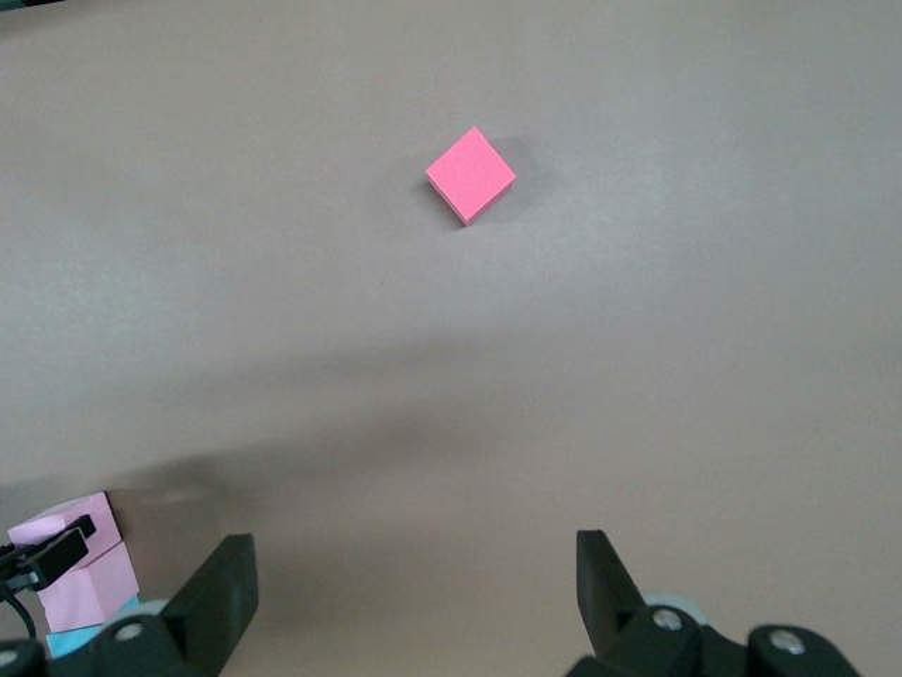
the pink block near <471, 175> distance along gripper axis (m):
0.347
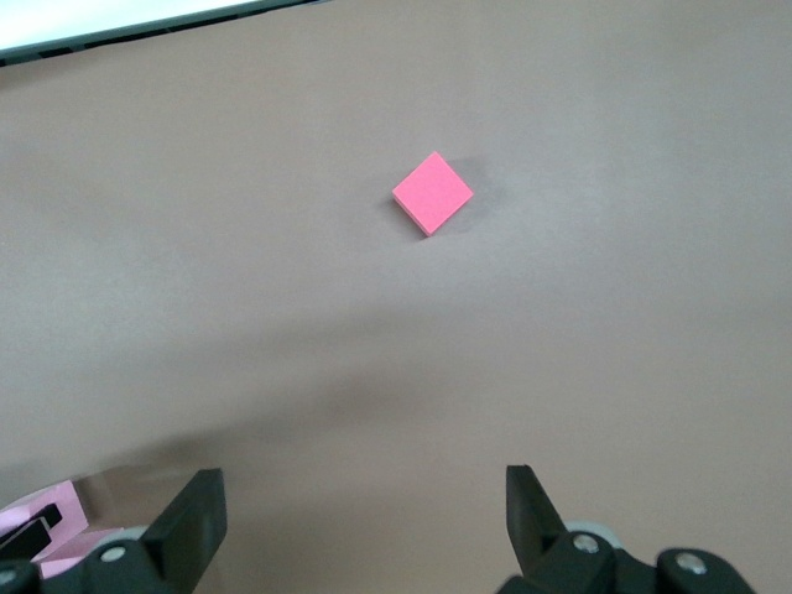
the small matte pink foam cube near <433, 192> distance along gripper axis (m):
0.334
